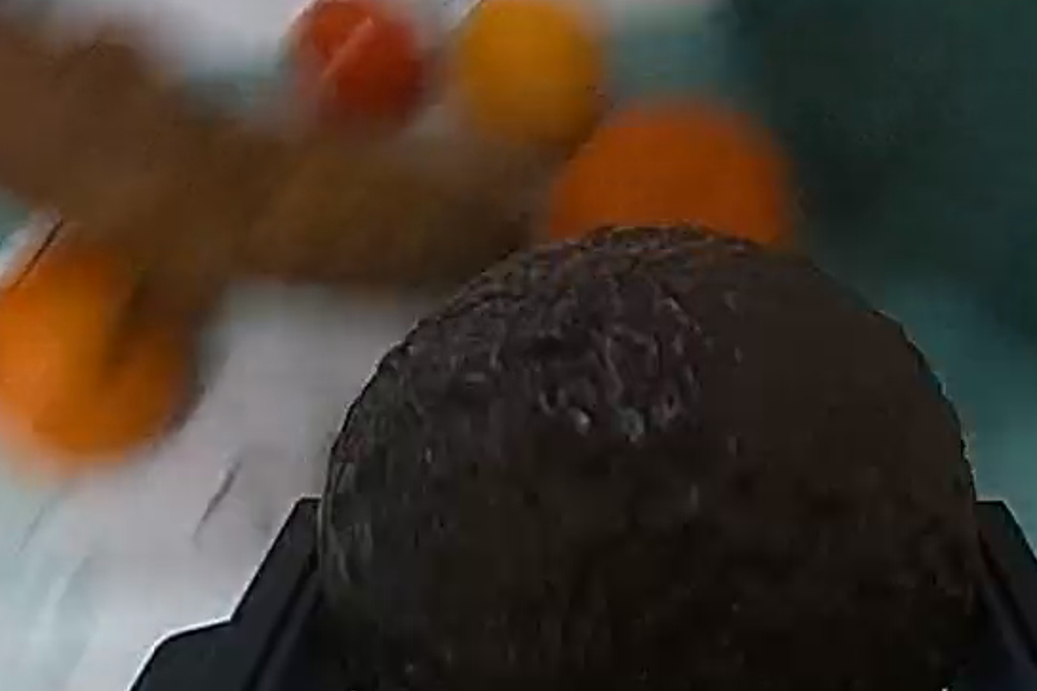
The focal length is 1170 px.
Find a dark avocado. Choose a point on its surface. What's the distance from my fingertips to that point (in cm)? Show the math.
Where the fingertips would meet: at (631, 535), depth ≈ 13.1 cm
Dark avocado: at (645, 507), depth ≈ 8.4 cm
Forward = object depth - fingertip depth = 8.4 - 13.1 = -4.7 cm
Right of the fingertips ≈ 0.1 cm
Down from the fingertips ≈ -1.5 cm
Straight-line distance = sqrt(forward^2 + right^2 + down^2) = sqrt((-4.7)^2 + 0.1^2 + (-1.5)^2) = 4.9 cm
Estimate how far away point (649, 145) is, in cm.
22.0
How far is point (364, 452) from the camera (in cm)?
9.1
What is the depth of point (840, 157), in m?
0.239
